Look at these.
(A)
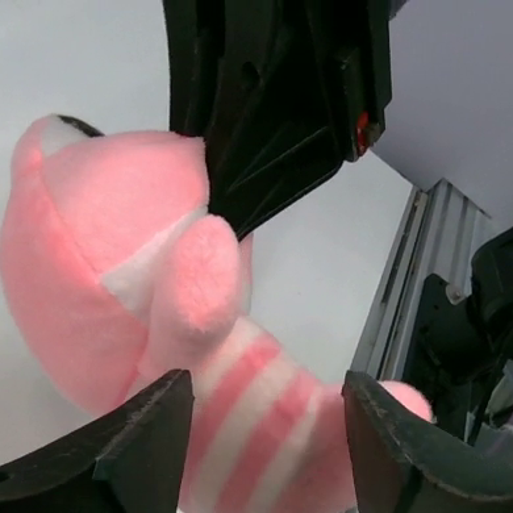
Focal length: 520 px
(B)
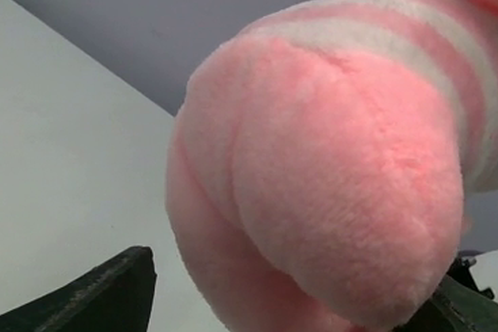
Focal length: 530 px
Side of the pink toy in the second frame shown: right.
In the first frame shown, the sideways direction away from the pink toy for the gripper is right.
